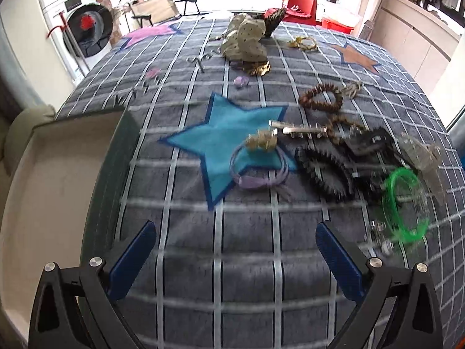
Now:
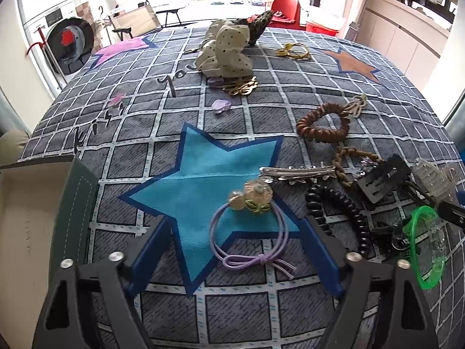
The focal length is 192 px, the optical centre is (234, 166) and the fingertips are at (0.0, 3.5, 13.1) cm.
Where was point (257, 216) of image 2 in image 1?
[265, 154]
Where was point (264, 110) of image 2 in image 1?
[274, 86]
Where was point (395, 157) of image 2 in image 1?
[380, 129]
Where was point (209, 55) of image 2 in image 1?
[232, 43]
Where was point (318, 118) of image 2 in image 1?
[316, 94]
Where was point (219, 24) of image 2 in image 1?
[240, 17]
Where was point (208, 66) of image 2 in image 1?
[231, 51]
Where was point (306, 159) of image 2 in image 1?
[304, 121]
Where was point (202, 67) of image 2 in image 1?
[226, 51]
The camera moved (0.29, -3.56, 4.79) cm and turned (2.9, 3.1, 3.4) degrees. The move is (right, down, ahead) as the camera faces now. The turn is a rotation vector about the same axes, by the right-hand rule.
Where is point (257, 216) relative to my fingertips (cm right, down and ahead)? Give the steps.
Same point in image 1: (265, 154)
Lens distortion: small
Without the rotation = (265, 154) rotated by (-2.9, -3.1, -3.4) degrees = (254, 162)
Shift in y = 162 - 216 = -54 px
Pixels from centre = 162 - 166 = -4 px
Depth = (focal length * move down - pixels from centre * move ahead) / shift = (192 * (-3.56) - (-4) * 4.79) / (-54) = (-683.52 - (-19.16)) / (-54) = -664.36 / (-54) = 12.3 cm
Right of the camera = (x - centre x) * depth / focal length = (257 - 234) * 12.3 / 192 = 1.5 cm
Down from the camera = (y - centre y) * depth / focal length = (216 - 166) * 12.3 / 192 = 3.2 cm
Offset = (right, down, depth) - fingertips = (1.5, 3.2, 12.3) - (0.0, 3.5, 13.1) = (1.5, -0.3, -0.8) cm
If I closed now, would that point be between the fingertips? yes
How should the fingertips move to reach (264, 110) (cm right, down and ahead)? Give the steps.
Same point in image 1: (274, 86)
Lens distortion: too large to triangulate
Estimated depth ≈ 17.9 cm
Right of the camera ≈ 2.9 cm
Down from the camera ≈ -5.4 cm
Offset = (right, down, depth) - fingertips = (2.9, -5.4, 17.9) - (0.0, 3.5, 13.1) = (2.9, -8.9, 4.8) cm
If I closed now, would that point be between the fingertips? no
